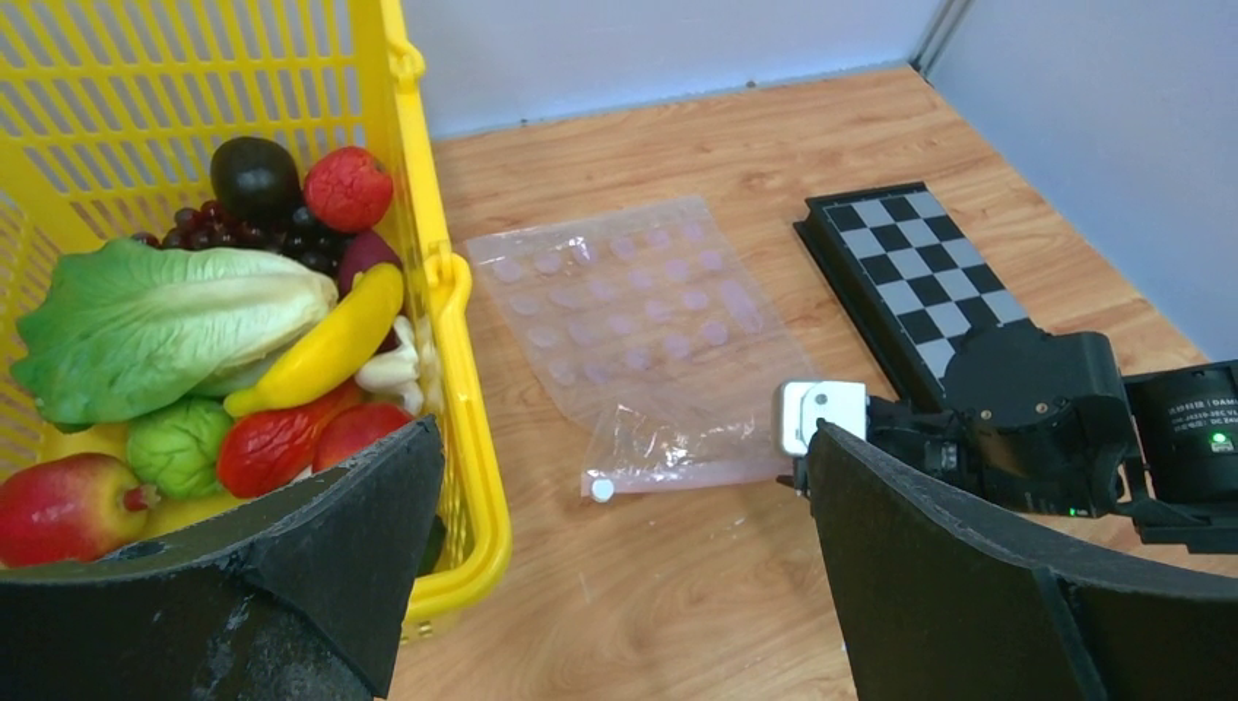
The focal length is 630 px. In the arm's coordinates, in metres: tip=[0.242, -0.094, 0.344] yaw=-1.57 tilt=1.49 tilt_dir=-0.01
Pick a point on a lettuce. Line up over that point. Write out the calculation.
Lettuce: pixel (152, 324)
Going straight down, the gripper lands at: (565, 657)
Error right in the image ≈ -0.263 m
Error up in the image ≈ 0.155 m
Image right, in the arm's axes = (cos(yaw), sin(yaw)) = (cos(-1.57), sin(-1.57)) = (0.001, -1.000)
Image up, in the arm's axes = (-sin(yaw), cos(yaw)) = (1.000, 0.001)
Move = error right × image right + error up × image up = -0.263 × (0.001, -1.000) + 0.155 × (1.000, 0.001) = (0.155, 0.263) m
Goal = tip + move = (0.242, -0.094) + (0.155, 0.263) = (0.397, 0.169) m
Length of the move = √(0.155² + 0.263²) = 0.305 m
Lined up before moving (within 0.02 m)? 0.305 ≥ 0.02, so no
